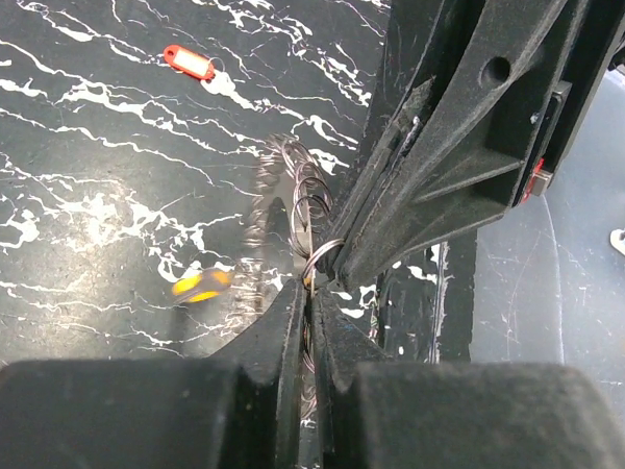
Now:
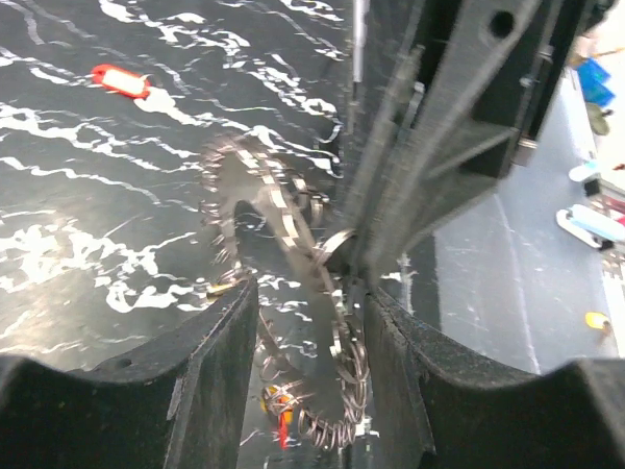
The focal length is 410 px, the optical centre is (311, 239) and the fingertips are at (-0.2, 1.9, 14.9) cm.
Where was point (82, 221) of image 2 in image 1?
[142, 193]
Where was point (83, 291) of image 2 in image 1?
[137, 258]
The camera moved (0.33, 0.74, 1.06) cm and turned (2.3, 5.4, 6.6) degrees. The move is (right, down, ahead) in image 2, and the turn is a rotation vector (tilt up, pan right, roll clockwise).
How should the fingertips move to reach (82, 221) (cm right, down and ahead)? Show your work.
Match in image 1: (142, 193)
Lens distortion: small, but there's too little parallax to triangulate reliably
Estimated depth ≈ 32.8 cm
Right of the camera ≈ -18.5 cm
Down from the camera ≈ -1.5 cm
Offset = (right, down, depth) − fingertips = (-18.5, -1.5, 32.8) − (-0.2, 1.9, 14.9) = (-18.3, -3.4, 17.9) cm
Between the fingers? no
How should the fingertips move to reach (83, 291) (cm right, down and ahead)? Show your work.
Match in image 1: (137, 258)
Lens distortion: small, but there's too little parallax to triangulate reliably
Estimated depth ≈ 31.3 cm
Right of the camera ≈ -17.6 cm
Down from the camera ≈ 4.0 cm
Offset = (right, down, depth) − fingertips = (-17.6, 4.0, 31.3) − (-0.2, 1.9, 14.9) = (-17.4, 2.1, 16.4) cm
Between the fingers? no
